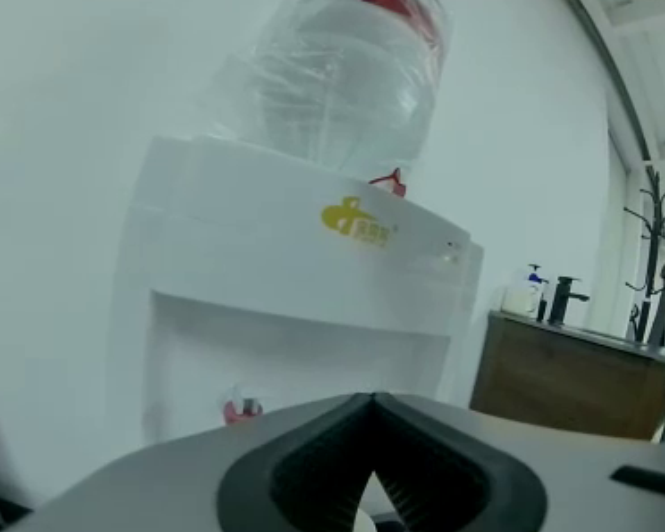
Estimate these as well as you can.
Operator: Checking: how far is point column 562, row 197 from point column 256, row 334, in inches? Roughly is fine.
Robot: 48 in.
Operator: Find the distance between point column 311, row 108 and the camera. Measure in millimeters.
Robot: 229 mm.
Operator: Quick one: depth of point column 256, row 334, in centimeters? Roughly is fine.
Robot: 19 cm.
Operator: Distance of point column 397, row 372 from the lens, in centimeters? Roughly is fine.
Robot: 26 cm.
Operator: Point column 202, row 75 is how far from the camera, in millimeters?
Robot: 348 mm.
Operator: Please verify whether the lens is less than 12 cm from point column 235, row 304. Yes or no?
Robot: No.
